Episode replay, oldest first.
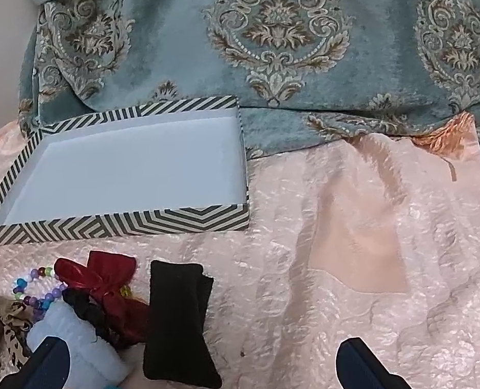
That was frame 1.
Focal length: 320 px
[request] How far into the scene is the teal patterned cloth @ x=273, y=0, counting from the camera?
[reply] 41.3 cm.
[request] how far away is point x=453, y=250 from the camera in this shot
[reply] 27.5 cm.
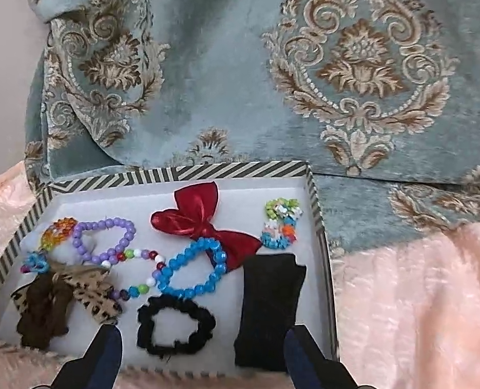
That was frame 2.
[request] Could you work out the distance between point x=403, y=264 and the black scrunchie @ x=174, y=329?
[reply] 21.9 cm.
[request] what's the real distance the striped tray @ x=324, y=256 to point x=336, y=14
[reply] 26.4 cm.
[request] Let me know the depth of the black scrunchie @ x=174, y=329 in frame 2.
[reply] 23.4 cm.
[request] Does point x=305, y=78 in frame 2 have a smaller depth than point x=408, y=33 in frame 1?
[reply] Yes.
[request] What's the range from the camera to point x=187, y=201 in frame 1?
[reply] 34.6 cm.
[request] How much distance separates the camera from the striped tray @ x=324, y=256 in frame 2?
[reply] 24.9 cm.
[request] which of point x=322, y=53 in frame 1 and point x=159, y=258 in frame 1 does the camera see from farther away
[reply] Point x=322, y=53 in frame 1.
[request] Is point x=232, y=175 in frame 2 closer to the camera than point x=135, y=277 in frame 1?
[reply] No.
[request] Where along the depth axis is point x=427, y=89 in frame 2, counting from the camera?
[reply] 29.7 cm.
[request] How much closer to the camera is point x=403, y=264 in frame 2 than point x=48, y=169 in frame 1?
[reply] 14.7 cm.
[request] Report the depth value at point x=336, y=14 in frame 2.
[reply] 30.4 cm.
